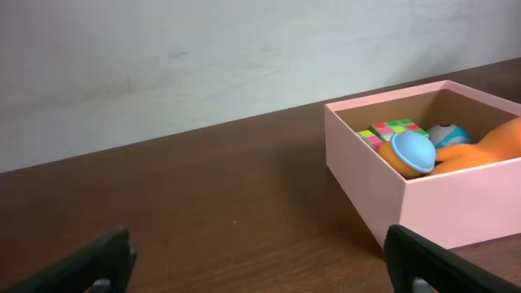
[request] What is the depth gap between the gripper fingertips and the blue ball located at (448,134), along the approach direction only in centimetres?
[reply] approximately 24.2 cm
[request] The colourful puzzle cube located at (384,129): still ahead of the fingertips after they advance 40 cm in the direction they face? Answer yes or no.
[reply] no
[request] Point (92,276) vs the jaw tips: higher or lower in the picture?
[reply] lower
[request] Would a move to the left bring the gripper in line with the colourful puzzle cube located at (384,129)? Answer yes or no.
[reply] no
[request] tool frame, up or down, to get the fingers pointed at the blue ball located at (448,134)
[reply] down
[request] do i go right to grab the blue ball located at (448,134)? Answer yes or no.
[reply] yes
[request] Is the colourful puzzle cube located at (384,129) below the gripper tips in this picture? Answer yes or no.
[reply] no
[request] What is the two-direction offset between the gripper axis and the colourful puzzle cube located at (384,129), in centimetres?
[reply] right: 17.5 cm, then down: 7.1 cm
